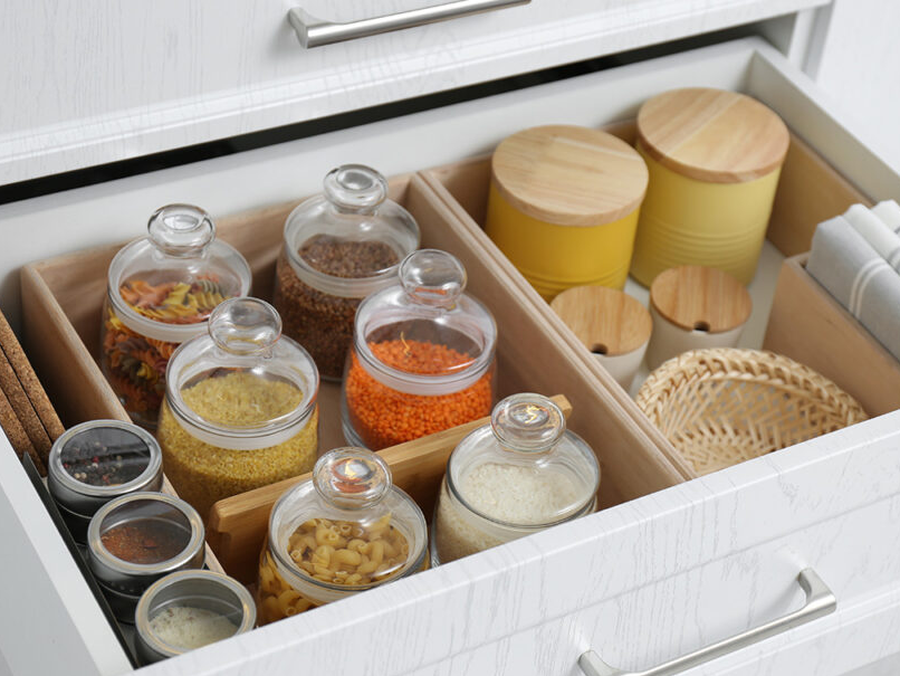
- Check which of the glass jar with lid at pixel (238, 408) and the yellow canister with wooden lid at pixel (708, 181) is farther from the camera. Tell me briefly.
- The yellow canister with wooden lid is deeper.
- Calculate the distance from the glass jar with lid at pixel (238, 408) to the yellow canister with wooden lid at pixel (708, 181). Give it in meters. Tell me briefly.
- Somewhere around 0.43 m.
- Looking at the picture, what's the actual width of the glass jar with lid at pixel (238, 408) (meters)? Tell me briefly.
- 0.10 m or so.
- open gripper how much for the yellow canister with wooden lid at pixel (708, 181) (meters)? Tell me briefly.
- Something like 0.10 m.
